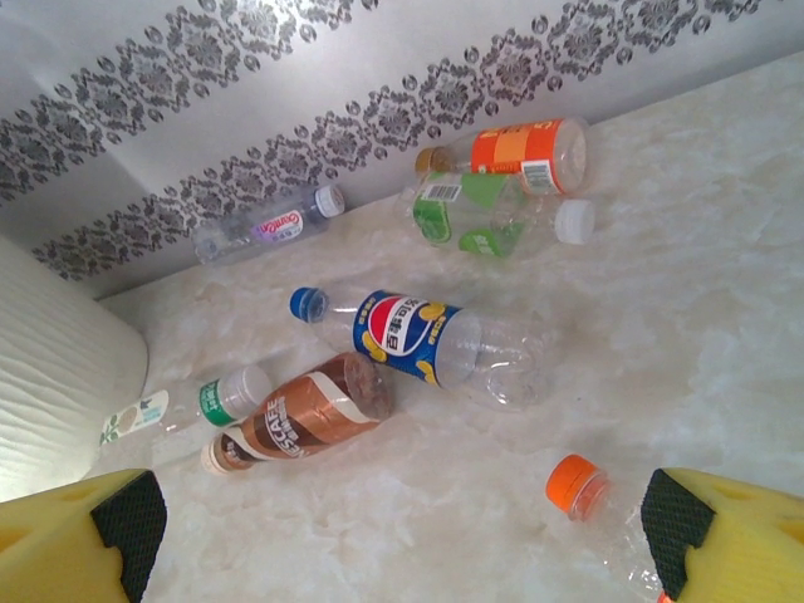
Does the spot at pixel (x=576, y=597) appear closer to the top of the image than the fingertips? no
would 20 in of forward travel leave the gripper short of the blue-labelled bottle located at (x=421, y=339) no
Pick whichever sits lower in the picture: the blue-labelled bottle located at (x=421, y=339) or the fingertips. the fingertips
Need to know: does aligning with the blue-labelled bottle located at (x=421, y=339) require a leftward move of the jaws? no
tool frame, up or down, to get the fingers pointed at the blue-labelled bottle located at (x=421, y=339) down
